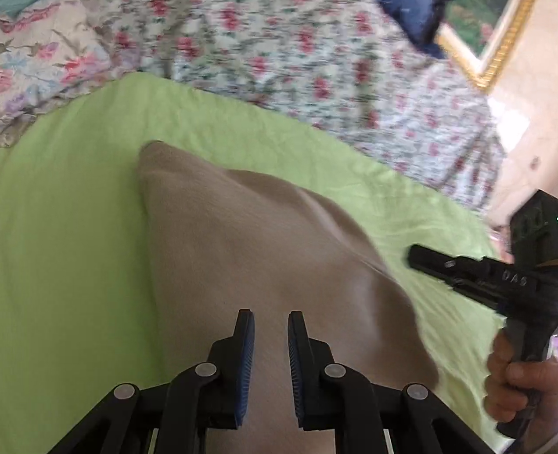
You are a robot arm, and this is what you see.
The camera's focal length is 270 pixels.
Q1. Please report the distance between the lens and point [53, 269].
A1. approximately 15.8 centimeters

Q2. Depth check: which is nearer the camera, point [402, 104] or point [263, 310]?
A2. point [263, 310]

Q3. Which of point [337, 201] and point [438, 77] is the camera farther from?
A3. point [438, 77]

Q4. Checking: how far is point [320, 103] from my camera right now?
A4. approximately 54.2 centimeters

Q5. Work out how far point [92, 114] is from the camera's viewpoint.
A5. approximately 29.2 centimeters

